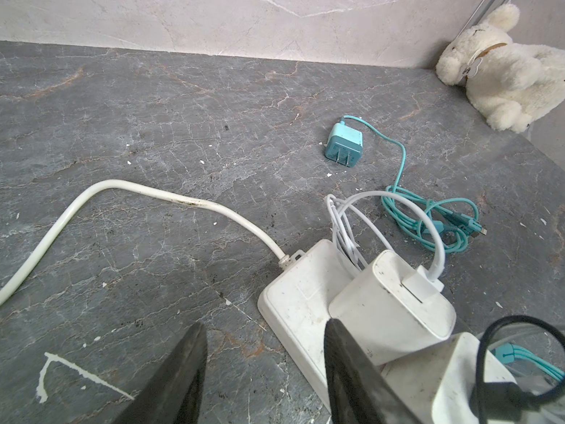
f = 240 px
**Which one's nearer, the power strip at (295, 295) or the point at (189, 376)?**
The point at (189, 376).

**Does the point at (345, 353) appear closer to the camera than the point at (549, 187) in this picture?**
Yes.

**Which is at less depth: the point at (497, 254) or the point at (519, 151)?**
The point at (497, 254).

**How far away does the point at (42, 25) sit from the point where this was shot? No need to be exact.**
30 centimeters.

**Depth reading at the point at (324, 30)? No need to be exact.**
46 centimeters.

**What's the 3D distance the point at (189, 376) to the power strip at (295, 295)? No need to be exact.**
11 centimeters.

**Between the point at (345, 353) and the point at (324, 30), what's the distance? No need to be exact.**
54 centimeters.

